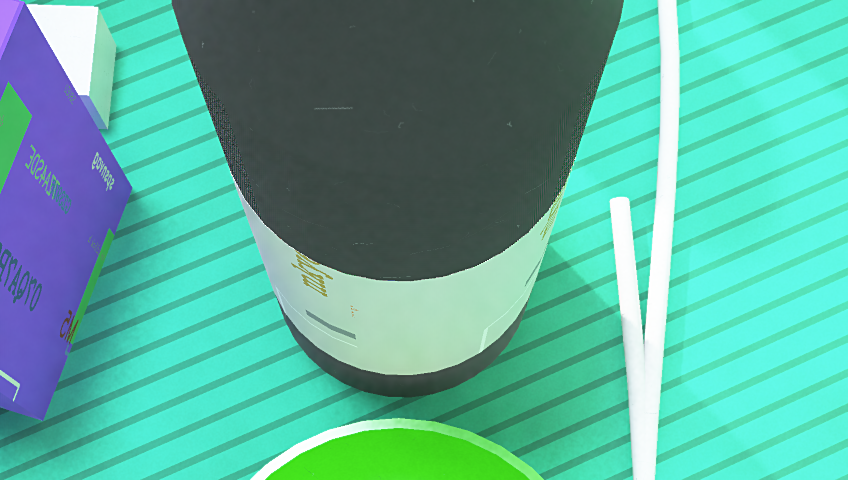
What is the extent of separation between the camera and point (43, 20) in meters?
0.493

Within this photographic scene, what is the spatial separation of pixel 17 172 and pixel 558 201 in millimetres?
148

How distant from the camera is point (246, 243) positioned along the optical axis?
19.89 inches

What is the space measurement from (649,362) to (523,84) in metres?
0.245

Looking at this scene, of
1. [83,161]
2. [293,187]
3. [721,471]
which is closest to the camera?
[293,187]

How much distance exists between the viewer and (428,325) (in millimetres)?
389

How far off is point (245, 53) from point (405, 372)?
20.4 centimetres

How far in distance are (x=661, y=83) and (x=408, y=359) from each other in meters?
0.155

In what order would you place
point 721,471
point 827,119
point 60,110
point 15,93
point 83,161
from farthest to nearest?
point 827,119 → point 721,471 → point 83,161 → point 60,110 → point 15,93

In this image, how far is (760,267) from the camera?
0.504m

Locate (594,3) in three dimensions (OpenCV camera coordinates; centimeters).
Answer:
(3.1, -4.3, 26.7)

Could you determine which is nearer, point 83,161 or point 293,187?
point 293,187

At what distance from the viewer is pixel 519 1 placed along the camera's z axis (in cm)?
24.9

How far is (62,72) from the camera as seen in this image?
408 mm

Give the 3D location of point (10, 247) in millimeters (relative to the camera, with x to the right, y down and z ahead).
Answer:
(-115, 2, 408)

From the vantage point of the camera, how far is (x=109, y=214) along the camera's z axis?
492 mm

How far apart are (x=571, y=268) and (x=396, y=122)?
25.3cm

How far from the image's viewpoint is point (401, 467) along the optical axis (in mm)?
466

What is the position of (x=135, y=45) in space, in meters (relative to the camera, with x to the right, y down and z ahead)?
(-0.104, -0.070, 0.525)

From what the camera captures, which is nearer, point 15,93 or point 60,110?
point 15,93

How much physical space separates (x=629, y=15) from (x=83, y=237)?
21.0 centimetres

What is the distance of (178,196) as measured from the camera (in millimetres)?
510

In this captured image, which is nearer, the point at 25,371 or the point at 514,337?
the point at 25,371
